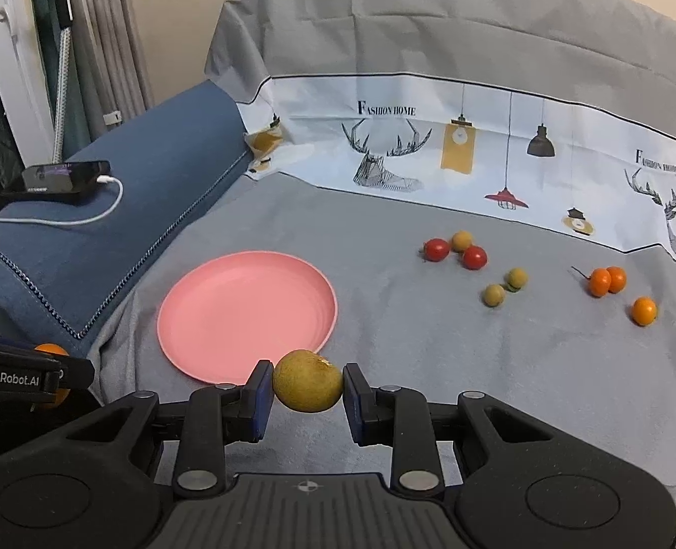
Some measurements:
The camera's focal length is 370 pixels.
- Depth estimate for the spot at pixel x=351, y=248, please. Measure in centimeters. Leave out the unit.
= 52.0
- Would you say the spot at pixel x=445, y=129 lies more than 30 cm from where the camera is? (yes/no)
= Yes
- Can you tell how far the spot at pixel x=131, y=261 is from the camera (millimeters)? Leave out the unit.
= 427
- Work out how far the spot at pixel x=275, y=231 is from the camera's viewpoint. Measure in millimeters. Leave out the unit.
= 546
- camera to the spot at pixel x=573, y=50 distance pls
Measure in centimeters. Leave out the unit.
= 53.7
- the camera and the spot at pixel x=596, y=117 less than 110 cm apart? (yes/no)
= Yes
